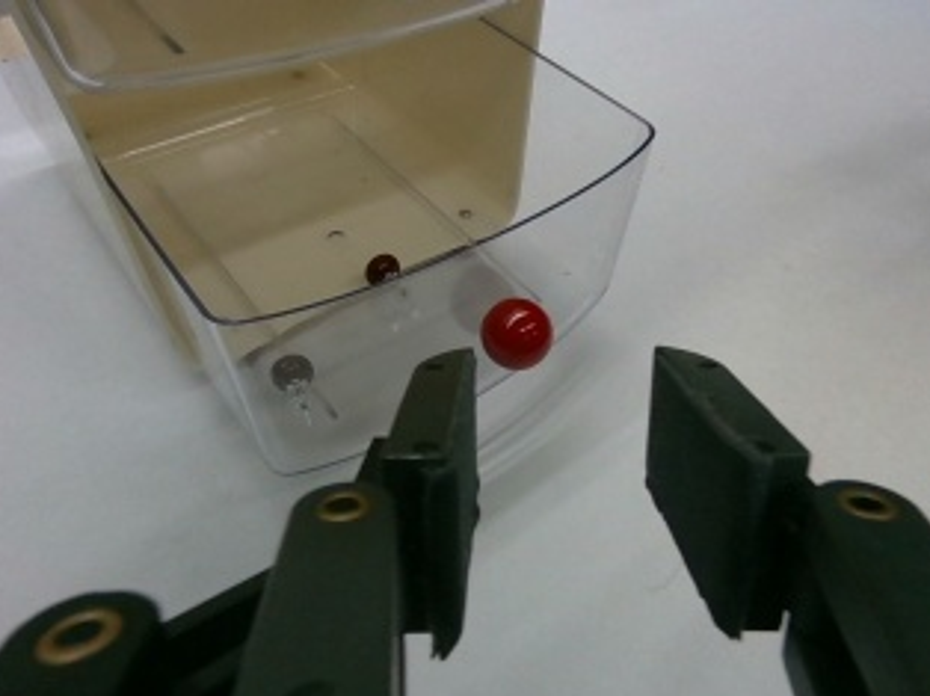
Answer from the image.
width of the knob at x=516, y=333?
0.017 m
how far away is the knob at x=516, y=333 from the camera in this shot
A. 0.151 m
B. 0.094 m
A
